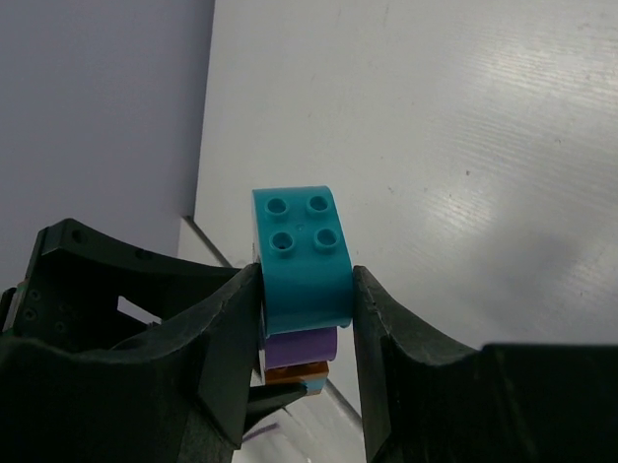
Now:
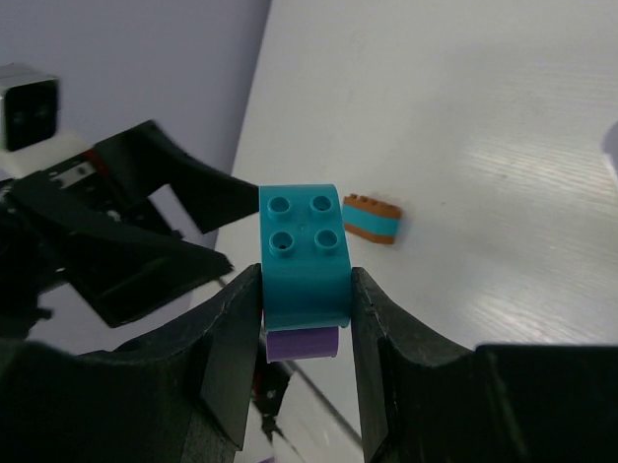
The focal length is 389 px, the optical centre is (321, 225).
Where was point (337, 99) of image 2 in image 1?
[320, 21]
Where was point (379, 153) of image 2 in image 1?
[379, 98]
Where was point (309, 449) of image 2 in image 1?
[314, 427]
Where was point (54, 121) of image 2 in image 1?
moved
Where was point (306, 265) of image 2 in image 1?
moved
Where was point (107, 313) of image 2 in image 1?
moved
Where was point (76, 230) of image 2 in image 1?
moved
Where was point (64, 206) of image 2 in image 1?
out of view
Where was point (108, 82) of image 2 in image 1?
[23, 8]
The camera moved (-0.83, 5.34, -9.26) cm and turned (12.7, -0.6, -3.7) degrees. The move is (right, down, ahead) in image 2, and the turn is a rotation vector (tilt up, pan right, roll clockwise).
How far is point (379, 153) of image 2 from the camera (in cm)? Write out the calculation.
In image 1: (379, 98)
Lens distortion: small
Without the rotation = (379, 98) rotated by (-12.7, 0.6, 3.7) degrees = (386, 192)
Disparity in y = 192 − 153 = 39 px
Pixels from centre = 192 − 225 = -33 px
Depth = (focal length × move down − pixels from centre × move ahead) / disparity = (389 × 5.34 − (-33) × (-9.26)) / 39 = (2077.26 − 305.58) / 39 = 1771.68 / 39 = 45.4 cm
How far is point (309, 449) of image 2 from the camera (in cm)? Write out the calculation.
In image 1: (314, 427)
Lens distortion: small
Without the rotation = (314, 427) rotated by (-12.7, 0.6, 3.7) degrees = (299, 552)
Disparity in y = 552 − 449 = 103 px
Pixels from centre = 552 − 225 = 327 px
Depth = (focal length × move down − pixels from centre × move ahead) / disparity = (389 × 5.34 − 327 × (-9.26)) / 103 = (2077.26 − (-3028.02)) / 103 = 5105.28 / 103 = 49.6 cm
